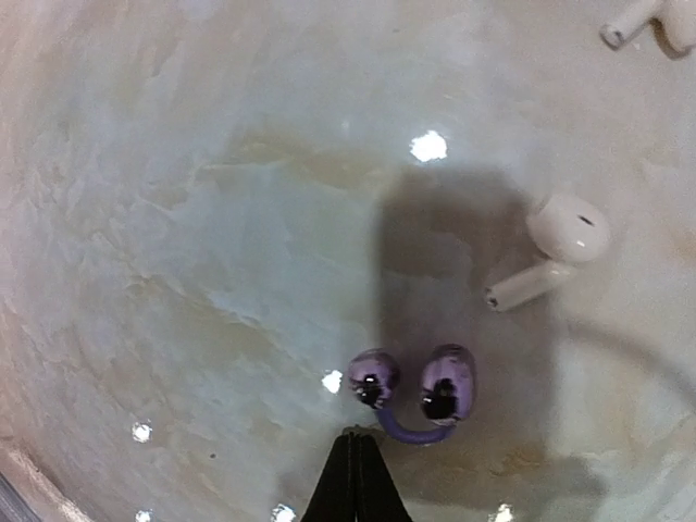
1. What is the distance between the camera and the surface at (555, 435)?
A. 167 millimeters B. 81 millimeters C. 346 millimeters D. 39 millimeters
B. 81 millimeters
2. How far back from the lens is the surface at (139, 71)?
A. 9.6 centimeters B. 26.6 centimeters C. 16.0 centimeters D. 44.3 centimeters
A. 9.6 centimeters
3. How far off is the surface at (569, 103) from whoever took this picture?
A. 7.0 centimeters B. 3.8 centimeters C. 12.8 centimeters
A. 7.0 centimeters
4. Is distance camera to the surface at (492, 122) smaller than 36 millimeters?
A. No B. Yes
A. No
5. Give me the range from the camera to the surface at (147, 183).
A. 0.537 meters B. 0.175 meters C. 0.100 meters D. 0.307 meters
C. 0.100 meters
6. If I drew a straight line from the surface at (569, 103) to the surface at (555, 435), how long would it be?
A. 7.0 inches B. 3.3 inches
B. 3.3 inches
